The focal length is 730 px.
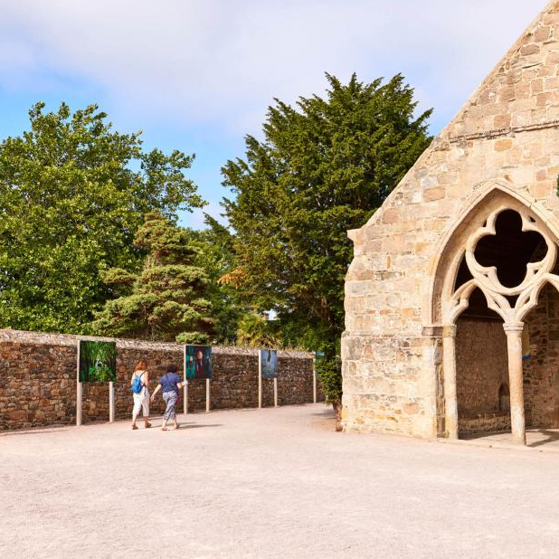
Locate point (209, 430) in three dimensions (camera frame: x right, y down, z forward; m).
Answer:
(-1.40, 3.01, 14.65)

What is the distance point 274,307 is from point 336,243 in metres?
2.34

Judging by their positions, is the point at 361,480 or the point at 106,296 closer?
the point at 361,480

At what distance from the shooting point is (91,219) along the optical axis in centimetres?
2997

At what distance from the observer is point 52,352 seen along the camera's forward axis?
15.5 metres

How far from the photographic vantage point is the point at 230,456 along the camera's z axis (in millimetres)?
10381

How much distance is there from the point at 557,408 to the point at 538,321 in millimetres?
1884

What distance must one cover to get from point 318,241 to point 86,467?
8598 millimetres

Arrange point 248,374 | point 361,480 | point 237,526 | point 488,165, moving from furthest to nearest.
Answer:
point 248,374 → point 488,165 → point 361,480 → point 237,526

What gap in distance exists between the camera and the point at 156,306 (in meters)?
26.6

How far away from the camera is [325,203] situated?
17.0 metres

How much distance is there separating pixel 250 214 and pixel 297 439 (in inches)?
270

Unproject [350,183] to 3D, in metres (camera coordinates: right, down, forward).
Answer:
(1.59, -2.15, 16.41)

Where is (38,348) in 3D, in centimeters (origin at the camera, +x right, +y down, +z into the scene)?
(-499, 143, 1518)

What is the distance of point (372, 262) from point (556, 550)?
867 centimetres

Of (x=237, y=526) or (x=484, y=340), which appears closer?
(x=237, y=526)

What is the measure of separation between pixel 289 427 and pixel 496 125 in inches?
289

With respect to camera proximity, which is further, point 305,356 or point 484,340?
point 305,356

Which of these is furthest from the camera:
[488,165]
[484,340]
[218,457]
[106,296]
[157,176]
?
[157,176]

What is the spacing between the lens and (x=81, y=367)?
612 inches

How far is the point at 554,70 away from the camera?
39.5ft

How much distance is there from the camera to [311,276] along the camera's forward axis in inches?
640

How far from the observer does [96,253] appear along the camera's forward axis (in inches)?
1129
